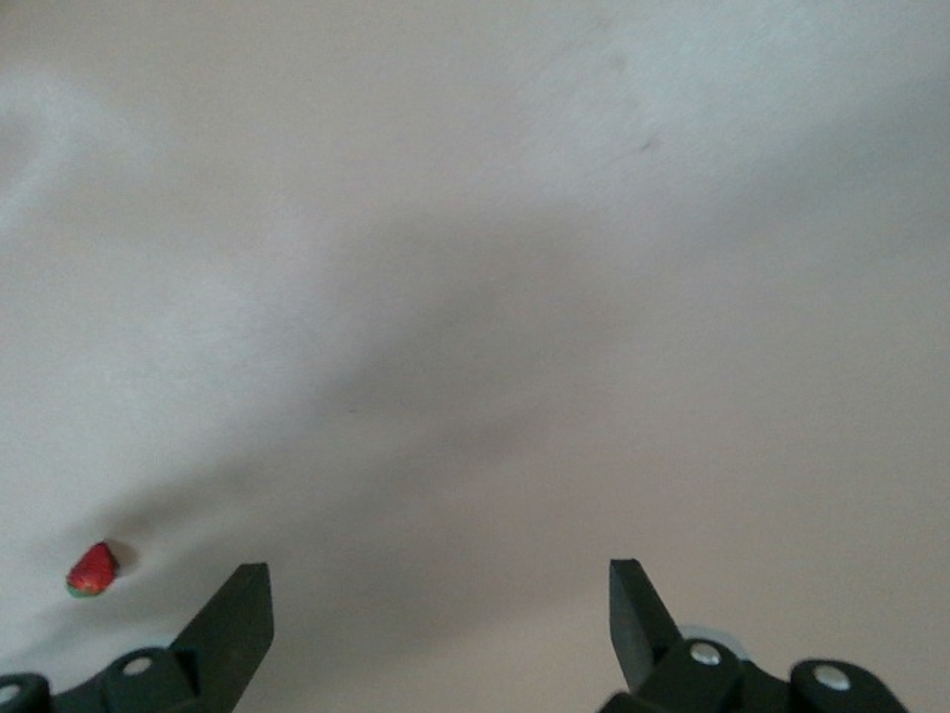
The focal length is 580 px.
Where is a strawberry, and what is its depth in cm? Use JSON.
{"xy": [92, 568], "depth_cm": 42.5}
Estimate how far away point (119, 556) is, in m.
0.46
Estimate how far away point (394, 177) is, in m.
0.35
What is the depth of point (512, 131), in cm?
33.1
